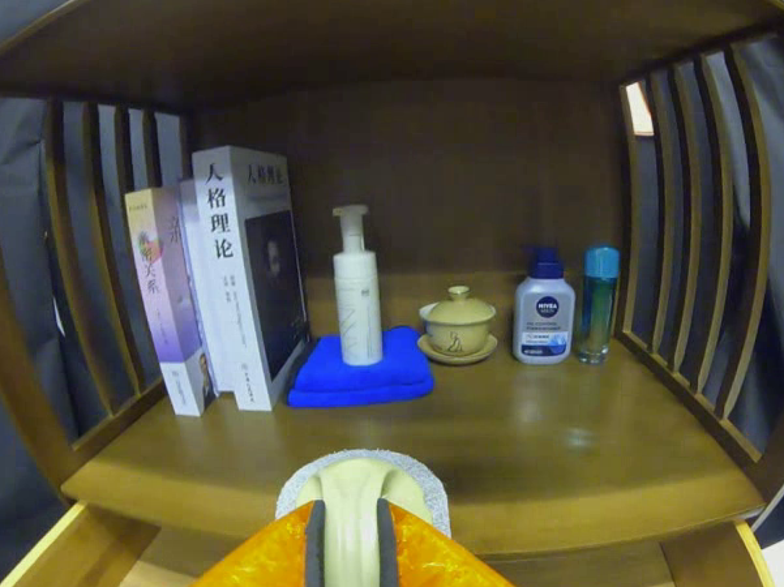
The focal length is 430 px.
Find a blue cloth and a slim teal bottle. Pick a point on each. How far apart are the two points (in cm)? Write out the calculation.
Blue cloth: pixel (334, 384), depth ≈ 39.2 cm
Slim teal bottle: pixel (595, 312), depth ≈ 40.1 cm
Difference in the image plane ≈ 28.3 cm
Depth difference = 40.1 - 39.2 = 0.9 cm
Distance = √(difference in the image plane² + depth difference²) = √(28.3² + 0.9²) = 28.3 cm
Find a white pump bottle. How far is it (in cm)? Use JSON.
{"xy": [352, 264], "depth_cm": 41.1}
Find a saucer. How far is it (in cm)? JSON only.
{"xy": [445, 358], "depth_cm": 44.3}
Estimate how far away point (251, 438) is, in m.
0.34
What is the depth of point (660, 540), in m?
0.19
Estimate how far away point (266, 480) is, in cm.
28.8
